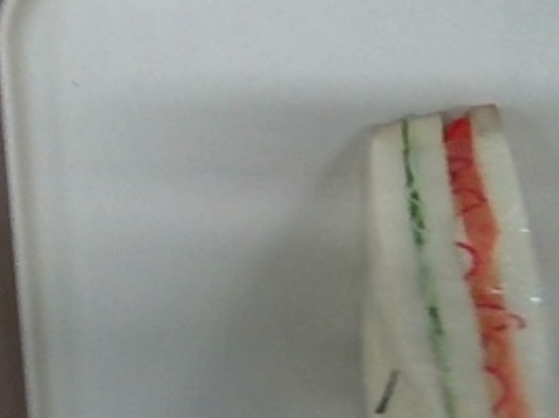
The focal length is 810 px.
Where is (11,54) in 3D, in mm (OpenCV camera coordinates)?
(-100, -57, 305)

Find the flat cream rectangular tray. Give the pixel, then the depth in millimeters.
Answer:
[160,234], 327 millimeters

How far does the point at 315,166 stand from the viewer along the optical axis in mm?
320

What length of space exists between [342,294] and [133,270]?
8.7 cm

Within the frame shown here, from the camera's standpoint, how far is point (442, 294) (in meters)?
0.26

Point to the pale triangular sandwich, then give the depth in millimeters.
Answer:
[462,319], 254 millimeters

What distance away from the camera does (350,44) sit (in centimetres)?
30.8

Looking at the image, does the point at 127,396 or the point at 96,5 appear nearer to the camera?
the point at 96,5

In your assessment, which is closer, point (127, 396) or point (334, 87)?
point (334, 87)

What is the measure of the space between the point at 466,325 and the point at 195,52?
0.464ft

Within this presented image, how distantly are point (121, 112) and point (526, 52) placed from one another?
0.498 ft

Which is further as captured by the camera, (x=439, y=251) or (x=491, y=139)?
(x=491, y=139)

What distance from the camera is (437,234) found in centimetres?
26.9

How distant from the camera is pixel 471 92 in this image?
0.31m

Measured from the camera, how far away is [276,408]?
349mm

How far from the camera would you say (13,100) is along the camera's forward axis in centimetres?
30.9

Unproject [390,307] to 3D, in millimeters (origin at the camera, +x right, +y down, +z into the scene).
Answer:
(36, 33, 267)

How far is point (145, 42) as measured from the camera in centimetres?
30.7

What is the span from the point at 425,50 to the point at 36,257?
0.17m
